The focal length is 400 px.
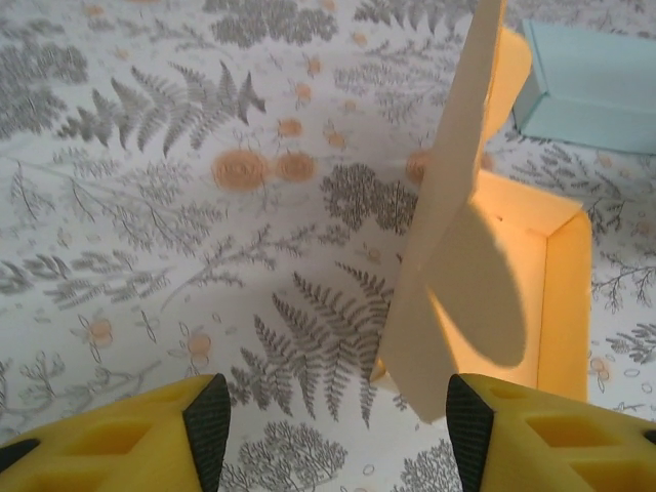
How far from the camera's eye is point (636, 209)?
32.1cm

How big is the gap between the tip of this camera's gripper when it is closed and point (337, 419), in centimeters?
14.4

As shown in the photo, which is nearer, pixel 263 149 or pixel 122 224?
pixel 122 224

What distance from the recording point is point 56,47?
333 millimetres

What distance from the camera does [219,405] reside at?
0.286 feet

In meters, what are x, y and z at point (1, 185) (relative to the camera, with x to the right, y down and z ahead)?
(-0.223, -0.042, 0.268)

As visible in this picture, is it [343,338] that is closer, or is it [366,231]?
[343,338]

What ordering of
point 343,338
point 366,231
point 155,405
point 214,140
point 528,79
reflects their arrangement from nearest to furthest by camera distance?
point 155,405 < point 343,338 < point 366,231 < point 214,140 < point 528,79

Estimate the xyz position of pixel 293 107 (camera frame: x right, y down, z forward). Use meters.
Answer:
(-0.031, -0.116, 0.331)

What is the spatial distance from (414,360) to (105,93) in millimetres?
315

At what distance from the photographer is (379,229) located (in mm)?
285

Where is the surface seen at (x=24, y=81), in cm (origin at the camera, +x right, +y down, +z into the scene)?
(-24.2, -13.0, 31.2)

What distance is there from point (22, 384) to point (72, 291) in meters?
0.06

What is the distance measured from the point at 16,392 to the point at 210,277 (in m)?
0.12

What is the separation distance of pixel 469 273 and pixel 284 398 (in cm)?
16.8

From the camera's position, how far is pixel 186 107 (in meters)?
0.32

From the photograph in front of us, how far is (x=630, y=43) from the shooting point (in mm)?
355

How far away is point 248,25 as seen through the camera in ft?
1.23

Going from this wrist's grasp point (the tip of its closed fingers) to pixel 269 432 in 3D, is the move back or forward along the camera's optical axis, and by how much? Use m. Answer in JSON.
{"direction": "forward", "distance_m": 0.122}

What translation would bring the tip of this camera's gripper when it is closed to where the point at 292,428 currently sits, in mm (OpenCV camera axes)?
(-23, 66, 124)

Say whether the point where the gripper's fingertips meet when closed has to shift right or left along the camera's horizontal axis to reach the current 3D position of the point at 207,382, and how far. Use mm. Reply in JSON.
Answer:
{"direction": "left", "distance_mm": 28}

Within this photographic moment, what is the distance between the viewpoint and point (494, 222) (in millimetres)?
293

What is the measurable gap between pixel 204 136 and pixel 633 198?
35.1 cm

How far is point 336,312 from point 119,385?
13.0 centimetres

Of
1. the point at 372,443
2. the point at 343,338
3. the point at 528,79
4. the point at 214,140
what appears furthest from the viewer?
the point at 528,79

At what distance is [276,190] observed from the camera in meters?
0.29
